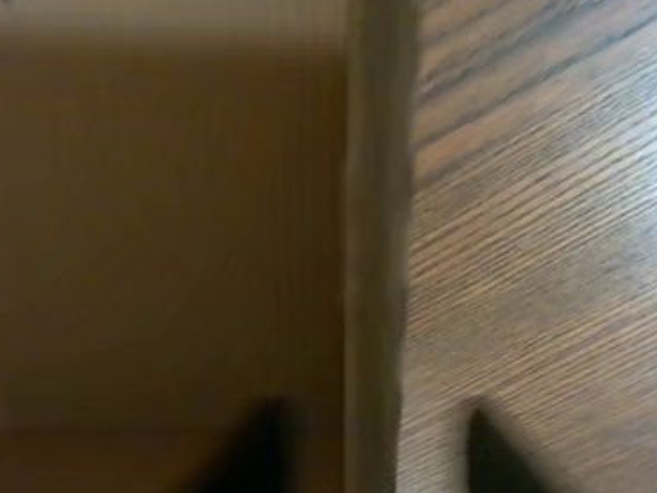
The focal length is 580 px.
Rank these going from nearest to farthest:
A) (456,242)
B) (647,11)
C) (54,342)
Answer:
(647,11), (456,242), (54,342)

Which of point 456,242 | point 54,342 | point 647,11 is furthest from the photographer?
point 54,342

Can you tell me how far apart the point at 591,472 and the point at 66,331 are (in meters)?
0.17

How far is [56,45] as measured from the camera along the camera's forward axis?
13.7 centimetres

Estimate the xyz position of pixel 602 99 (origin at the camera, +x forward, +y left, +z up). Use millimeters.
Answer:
(134, -67, 36)

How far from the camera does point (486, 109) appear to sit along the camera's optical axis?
0.14m

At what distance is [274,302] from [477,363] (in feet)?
0.20

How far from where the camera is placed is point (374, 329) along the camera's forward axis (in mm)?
170

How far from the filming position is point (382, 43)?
133mm

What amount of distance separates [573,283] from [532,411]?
45 millimetres

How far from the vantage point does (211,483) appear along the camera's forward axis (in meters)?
0.07

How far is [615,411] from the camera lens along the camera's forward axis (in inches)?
6.81

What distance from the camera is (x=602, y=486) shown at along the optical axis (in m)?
0.19

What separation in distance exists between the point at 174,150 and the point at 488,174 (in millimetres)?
79

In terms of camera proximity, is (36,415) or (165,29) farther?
(36,415)

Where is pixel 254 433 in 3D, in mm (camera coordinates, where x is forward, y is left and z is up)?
(81, 10, -25)

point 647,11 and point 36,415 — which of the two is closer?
point 647,11

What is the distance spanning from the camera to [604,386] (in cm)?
16.9

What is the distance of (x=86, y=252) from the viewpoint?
0.16 meters

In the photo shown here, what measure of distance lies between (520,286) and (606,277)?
2.4 centimetres

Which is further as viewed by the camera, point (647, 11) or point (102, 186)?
point (102, 186)

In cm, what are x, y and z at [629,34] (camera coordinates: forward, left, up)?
(12.7, -7.1, 5.0)

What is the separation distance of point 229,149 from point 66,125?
0.128 ft
